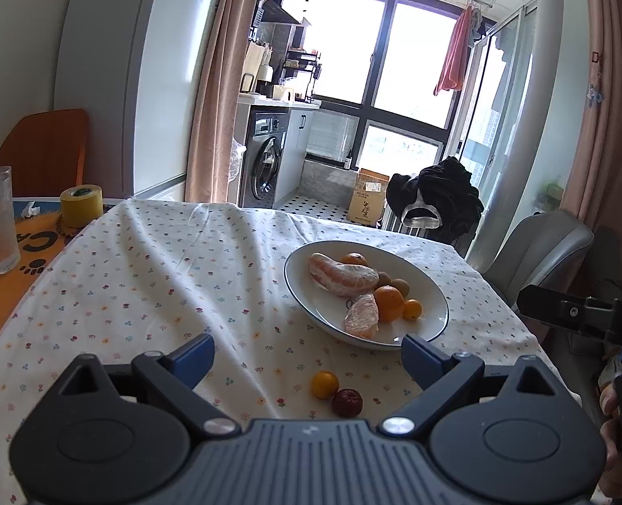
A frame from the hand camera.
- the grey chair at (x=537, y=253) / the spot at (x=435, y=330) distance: 104 cm
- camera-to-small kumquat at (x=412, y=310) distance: 36 cm
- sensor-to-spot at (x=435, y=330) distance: 31 cm
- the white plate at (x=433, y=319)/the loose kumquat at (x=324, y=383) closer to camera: the loose kumquat
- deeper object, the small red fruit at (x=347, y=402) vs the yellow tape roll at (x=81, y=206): the yellow tape roll
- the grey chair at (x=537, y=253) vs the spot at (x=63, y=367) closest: the spot at (x=63, y=367)
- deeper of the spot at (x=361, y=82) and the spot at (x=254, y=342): the spot at (x=361, y=82)
